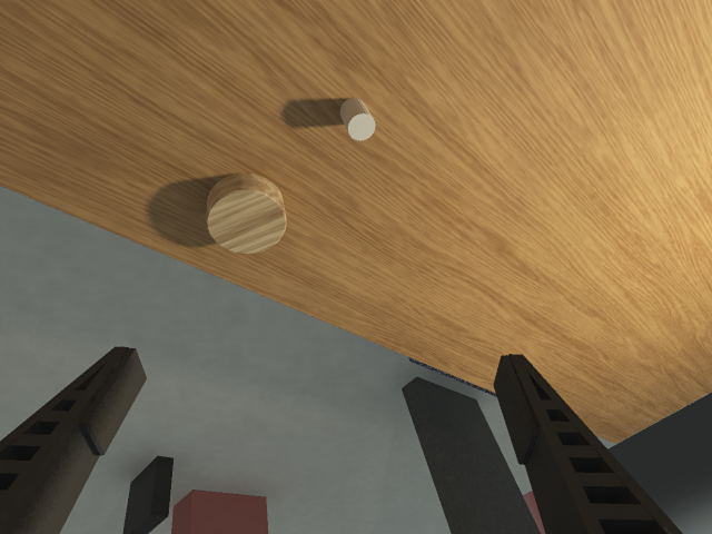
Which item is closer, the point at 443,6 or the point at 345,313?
the point at 443,6

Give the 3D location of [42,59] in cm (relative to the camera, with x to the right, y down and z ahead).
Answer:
(-19.3, -12.8, 26.3)

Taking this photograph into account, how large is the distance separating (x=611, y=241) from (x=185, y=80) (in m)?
0.47

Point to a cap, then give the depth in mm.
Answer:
(357, 119), 302 mm

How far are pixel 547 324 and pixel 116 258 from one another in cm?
140.5

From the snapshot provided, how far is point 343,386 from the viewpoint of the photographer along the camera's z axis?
2.31 metres

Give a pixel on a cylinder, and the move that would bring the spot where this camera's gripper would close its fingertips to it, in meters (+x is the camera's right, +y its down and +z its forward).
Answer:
(246, 214), offset (-0.077, -0.066, 0.229)

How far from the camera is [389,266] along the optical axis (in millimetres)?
447

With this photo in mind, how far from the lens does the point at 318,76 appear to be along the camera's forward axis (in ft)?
1.00

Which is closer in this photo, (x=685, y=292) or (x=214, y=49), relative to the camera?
(x=214, y=49)

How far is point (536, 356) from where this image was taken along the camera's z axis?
0.64m

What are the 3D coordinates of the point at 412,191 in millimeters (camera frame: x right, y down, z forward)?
(51, -69, 390)

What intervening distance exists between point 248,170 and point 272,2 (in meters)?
0.12

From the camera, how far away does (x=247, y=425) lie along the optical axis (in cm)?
235.2

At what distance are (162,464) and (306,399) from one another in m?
0.86

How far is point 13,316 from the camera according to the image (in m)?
1.53

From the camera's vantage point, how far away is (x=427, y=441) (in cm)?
218.1

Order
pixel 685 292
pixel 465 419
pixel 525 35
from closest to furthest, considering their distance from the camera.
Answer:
pixel 525 35 → pixel 685 292 → pixel 465 419

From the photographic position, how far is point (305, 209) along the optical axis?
377 millimetres
